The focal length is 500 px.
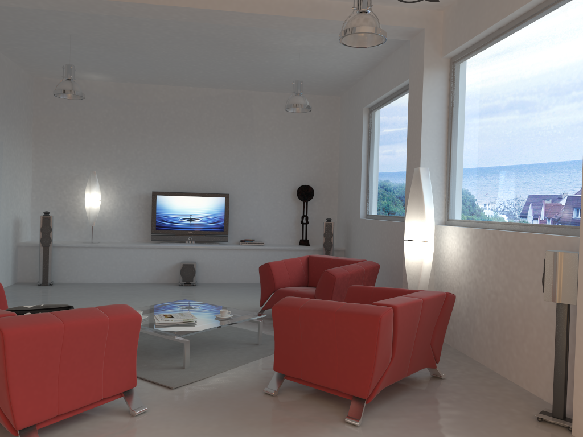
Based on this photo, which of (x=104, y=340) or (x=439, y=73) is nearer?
(x=104, y=340)

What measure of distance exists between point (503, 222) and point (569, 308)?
51.6 inches

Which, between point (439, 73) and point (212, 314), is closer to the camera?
point (212, 314)

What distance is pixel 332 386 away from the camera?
11.1 ft

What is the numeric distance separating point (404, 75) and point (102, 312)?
4.90 metres

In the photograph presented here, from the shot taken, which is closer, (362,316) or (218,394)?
(362,316)

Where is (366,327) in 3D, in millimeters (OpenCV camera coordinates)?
(468, 682, 3157)

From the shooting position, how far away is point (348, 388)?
328cm

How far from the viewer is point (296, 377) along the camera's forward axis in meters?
3.58

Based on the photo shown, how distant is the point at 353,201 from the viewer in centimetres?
864

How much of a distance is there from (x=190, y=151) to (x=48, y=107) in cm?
254

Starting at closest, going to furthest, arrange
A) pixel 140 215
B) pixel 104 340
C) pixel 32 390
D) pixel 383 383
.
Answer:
pixel 32 390 → pixel 104 340 → pixel 383 383 → pixel 140 215

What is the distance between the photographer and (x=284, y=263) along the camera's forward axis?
620cm

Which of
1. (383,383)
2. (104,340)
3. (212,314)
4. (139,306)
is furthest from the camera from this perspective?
(139,306)

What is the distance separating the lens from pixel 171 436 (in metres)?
2.93

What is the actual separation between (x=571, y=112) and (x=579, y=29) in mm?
579

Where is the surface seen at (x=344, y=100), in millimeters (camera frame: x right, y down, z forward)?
(980, -2199, 9399)

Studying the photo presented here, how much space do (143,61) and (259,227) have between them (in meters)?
3.55

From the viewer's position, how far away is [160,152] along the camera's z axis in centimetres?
916

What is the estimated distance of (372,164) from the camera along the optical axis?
318 inches

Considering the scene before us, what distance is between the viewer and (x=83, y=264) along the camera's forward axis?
27.6 feet

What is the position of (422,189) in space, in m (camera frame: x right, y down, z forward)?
(1.29, -0.28, 4.95)

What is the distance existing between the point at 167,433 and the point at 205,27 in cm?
477
